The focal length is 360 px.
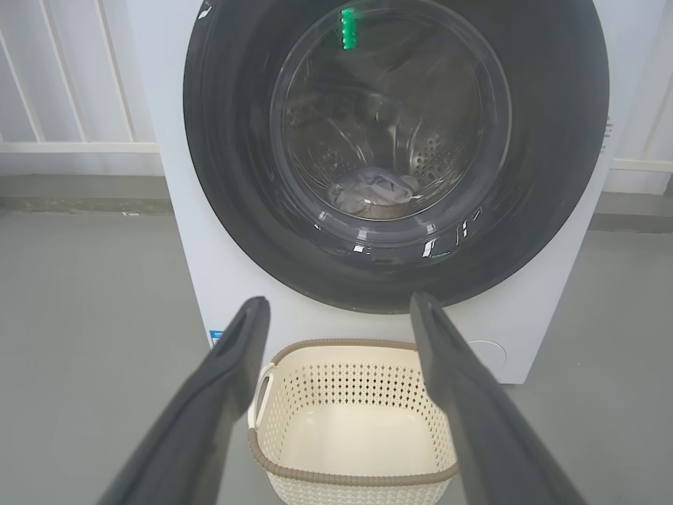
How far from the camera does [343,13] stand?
364 millimetres

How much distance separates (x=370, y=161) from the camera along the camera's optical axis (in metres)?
0.501

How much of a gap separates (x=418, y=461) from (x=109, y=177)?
4.723 ft

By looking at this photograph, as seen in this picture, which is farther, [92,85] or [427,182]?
[92,85]

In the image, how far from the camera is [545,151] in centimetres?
37.8

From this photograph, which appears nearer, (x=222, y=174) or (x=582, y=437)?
(x=222, y=174)

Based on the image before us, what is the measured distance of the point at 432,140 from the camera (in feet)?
1.530

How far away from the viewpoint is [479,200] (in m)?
0.456

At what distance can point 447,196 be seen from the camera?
488mm

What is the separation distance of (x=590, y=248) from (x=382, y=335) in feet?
3.040

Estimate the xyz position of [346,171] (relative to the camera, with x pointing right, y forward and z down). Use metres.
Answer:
(0.015, 0.510, -0.118)

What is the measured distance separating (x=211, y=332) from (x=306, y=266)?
0.763 ft

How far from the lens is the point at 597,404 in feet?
1.973

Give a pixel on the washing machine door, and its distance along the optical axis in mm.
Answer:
(235, 132), 419 mm

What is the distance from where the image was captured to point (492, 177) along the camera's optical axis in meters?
0.441

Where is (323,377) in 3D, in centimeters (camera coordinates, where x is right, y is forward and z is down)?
(-2.1, 59.1, 20.7)

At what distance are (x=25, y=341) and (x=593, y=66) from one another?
1065 mm

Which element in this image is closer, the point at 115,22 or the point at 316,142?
the point at 316,142
